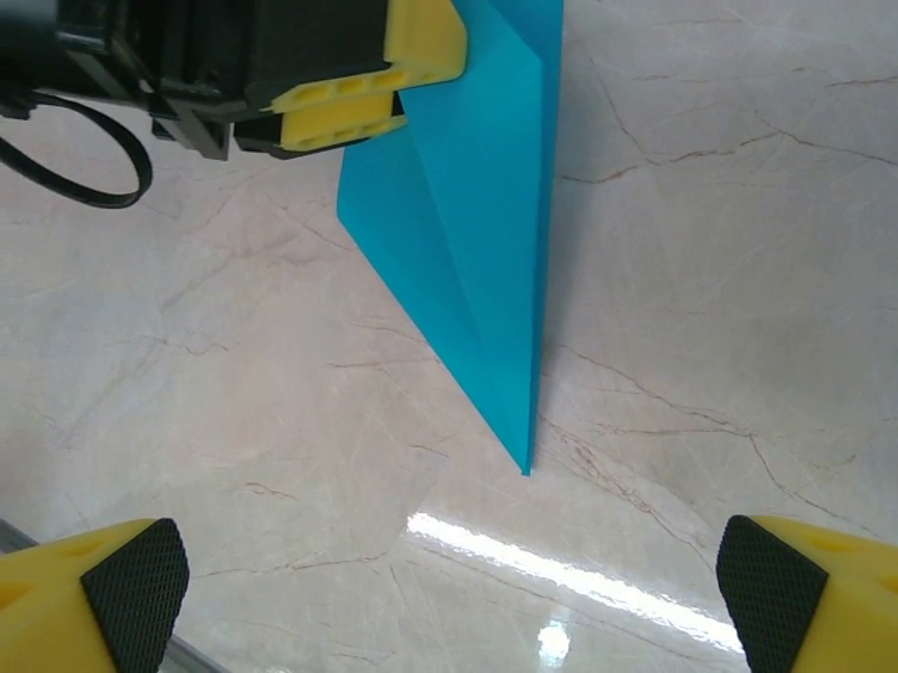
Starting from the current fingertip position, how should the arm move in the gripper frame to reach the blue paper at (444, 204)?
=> The move is 2 millimeters left, 30 millimeters up and 124 millimeters forward.
